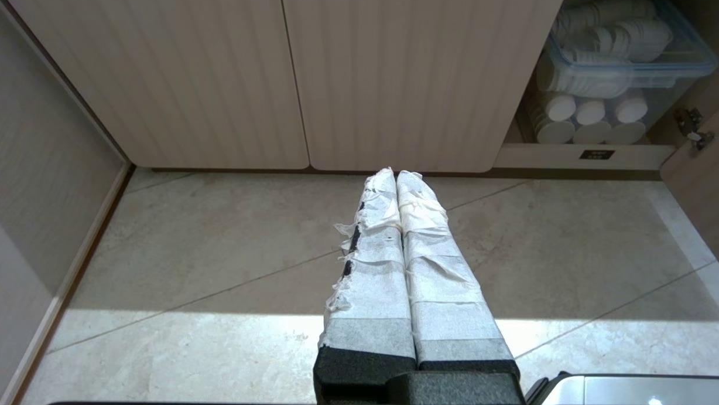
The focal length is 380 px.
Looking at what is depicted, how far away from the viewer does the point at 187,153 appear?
0.888 meters

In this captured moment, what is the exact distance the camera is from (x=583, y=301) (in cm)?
77.1

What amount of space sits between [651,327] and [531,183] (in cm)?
39.8

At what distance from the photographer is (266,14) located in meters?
0.603

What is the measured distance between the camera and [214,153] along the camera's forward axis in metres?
0.885

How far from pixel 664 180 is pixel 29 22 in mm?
1312

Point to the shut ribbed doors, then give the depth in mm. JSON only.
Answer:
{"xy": [223, 80], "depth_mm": 710}

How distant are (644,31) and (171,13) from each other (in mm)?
939

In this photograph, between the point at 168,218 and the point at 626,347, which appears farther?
the point at 168,218

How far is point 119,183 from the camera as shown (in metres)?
0.936

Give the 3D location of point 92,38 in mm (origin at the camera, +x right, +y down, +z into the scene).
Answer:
(-453, -278, 650)

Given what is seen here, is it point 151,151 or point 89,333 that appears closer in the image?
point 89,333

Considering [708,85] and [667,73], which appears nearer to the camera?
[667,73]

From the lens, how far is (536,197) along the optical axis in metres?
0.934

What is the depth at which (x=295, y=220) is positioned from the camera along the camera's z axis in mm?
902

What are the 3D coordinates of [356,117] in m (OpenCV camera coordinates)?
(-0.005, -0.173, 0.782)

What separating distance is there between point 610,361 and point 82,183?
1.135 m

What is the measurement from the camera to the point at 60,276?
2.513 ft
